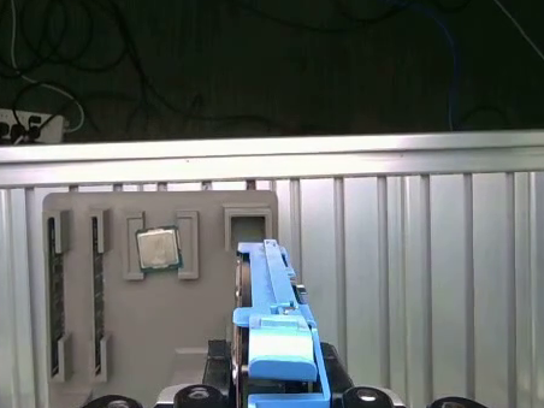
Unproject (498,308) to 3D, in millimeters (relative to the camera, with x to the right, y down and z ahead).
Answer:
(212, 98, 463)

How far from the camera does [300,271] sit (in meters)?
0.441

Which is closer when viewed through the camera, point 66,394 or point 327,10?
point 66,394

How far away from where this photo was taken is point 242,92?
1257mm

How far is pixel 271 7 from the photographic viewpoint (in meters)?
1.246

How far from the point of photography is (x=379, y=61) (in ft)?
4.216

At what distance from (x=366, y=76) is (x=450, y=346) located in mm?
956

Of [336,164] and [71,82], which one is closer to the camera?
[336,164]

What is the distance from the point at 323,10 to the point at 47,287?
3.613 ft

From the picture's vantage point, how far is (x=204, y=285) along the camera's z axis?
0.425 meters

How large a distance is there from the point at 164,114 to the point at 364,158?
90.6cm

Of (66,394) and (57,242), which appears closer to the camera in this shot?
(57,242)

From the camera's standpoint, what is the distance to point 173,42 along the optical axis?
1.229 meters

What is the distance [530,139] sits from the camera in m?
0.449

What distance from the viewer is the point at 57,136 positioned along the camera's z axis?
48.00 inches

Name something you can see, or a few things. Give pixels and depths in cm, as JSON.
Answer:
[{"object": "disk", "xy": [268, 299], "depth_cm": 17.1}, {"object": "grey parts tray", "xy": [99, 305], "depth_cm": 40.8}, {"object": "processor chip", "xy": [159, 248], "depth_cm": 40.9}]

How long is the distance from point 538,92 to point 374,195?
3.722 feet

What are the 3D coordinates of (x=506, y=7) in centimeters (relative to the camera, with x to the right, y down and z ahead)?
(63.7, -53.5, 130.0)
